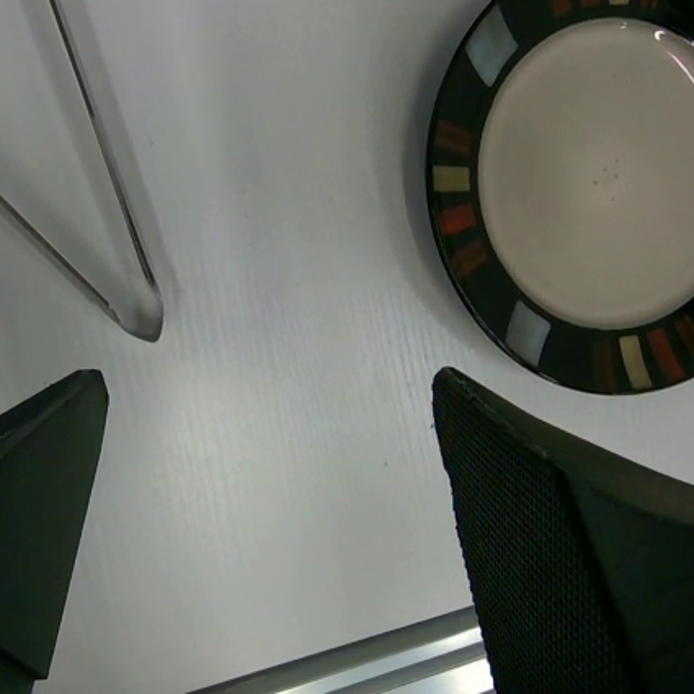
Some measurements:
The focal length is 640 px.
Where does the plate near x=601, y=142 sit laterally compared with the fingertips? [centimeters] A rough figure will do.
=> 17 to the right
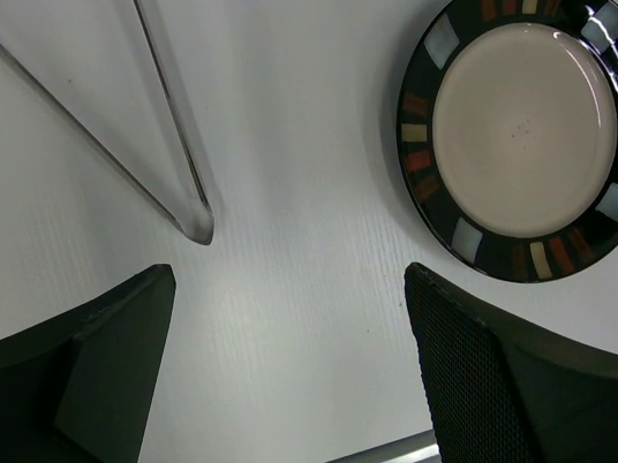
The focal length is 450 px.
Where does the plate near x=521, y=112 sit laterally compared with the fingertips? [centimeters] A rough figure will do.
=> 18 to the right
